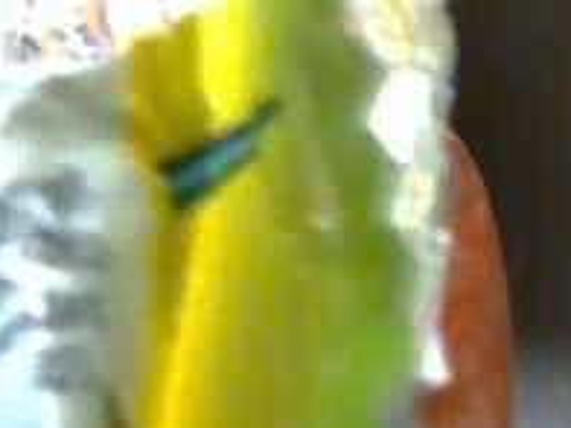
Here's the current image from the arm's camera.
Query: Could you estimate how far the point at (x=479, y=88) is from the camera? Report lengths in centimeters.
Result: 9.6
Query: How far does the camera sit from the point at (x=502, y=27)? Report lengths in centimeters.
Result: 9.4
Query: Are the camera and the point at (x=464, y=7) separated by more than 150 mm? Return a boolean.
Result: False
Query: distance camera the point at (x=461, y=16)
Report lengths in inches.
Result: 3.7
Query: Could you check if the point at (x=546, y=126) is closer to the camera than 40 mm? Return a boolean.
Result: False
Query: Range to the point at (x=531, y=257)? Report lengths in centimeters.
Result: 10.0
